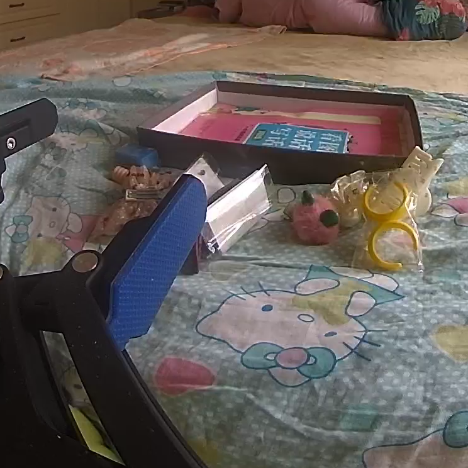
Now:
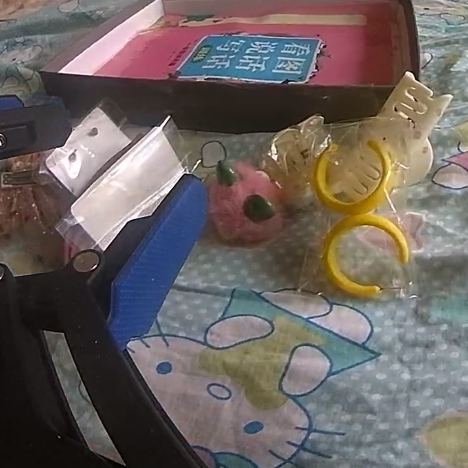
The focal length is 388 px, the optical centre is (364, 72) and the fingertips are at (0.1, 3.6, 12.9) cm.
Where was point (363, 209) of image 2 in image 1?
[394, 217]
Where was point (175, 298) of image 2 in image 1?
[270, 271]
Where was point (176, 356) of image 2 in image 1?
[275, 301]
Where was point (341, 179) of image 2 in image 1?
[380, 201]
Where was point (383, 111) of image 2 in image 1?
[402, 166]
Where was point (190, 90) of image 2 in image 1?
[260, 153]
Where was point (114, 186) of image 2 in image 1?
[230, 204]
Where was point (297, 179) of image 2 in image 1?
[348, 208]
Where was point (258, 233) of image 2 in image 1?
[326, 234]
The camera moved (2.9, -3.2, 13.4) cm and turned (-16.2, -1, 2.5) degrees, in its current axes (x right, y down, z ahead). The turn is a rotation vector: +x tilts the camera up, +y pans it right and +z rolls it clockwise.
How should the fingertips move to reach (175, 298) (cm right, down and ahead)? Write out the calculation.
Same point in image 1: (270, 271)
Lens distortion: too large to triangulate
Depth by eye ~ 13.7 cm
Right of the camera ~ -8.5 cm
Down from the camera ~ 10.2 cm
From the fingertips = (right, down, depth) - fingertips = (-8.5, 10.2, 13.7) - (0.1, 3.6, 12.9) = (-8.6, 6.6, 0.8) cm
Between the fingers? no
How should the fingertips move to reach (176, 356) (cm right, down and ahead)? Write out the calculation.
Same point in image 1: (275, 301)
Lens distortion: too large to triangulate
Depth by eye ~ 11.2 cm
Right of the camera ~ -7.7 cm
Down from the camera ~ 11.6 cm
From the fingertips = (right, down, depth) - fingertips = (-7.7, 11.6, 11.2) - (0.1, 3.6, 12.9) = (-7.8, 8.0, -1.7) cm
Between the fingers? no
